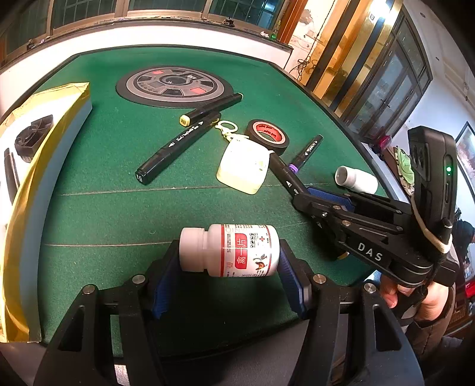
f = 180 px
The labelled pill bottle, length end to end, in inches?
Looks like 2.3 inches.
